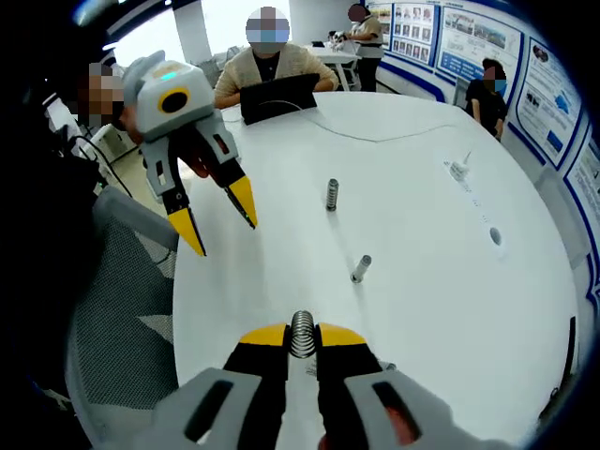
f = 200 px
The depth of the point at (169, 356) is 0.23 m.
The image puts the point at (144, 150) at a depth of 0.13 m.
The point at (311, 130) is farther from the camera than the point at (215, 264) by 0.18 m.
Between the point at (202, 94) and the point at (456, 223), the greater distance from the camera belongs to the point at (456, 223).
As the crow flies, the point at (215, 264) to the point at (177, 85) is 0.24 m.
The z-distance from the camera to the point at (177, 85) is 0.09 m.
